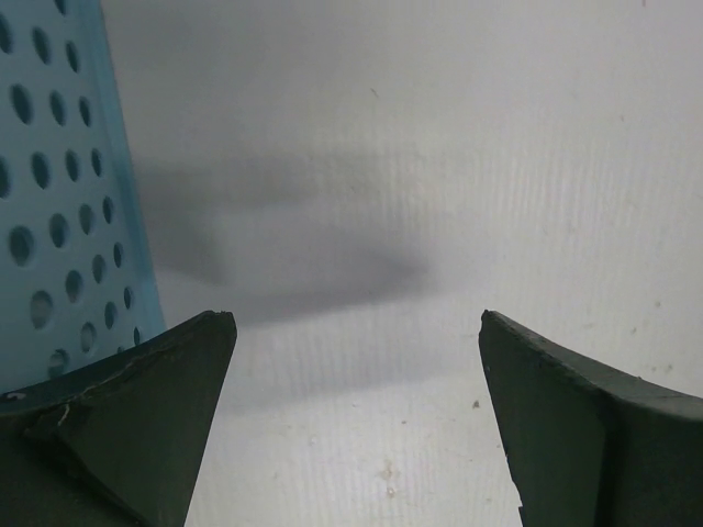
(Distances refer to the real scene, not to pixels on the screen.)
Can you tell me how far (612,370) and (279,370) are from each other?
4.82 inches

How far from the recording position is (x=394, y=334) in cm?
18.2

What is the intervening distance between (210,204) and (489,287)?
11.8 cm

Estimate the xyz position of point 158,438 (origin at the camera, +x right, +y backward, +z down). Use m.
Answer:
(-0.045, -0.099, 0.040)

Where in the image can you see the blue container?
(55,165)

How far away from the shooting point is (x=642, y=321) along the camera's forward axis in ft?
0.671

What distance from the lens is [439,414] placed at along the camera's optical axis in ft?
0.650

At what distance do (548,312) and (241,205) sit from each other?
0.462ft

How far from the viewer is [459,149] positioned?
0.165 m

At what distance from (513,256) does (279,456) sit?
133 mm

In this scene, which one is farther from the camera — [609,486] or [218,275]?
[218,275]

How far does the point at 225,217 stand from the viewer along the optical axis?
15.6 cm

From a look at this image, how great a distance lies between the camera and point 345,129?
0.155 metres

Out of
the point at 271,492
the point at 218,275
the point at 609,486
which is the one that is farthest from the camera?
the point at 271,492

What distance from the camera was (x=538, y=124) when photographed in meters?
0.168

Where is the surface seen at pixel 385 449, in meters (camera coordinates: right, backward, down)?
(0.015, -0.198, 0.084)

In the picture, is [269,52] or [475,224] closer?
[269,52]

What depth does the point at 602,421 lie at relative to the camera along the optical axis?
2.89 inches
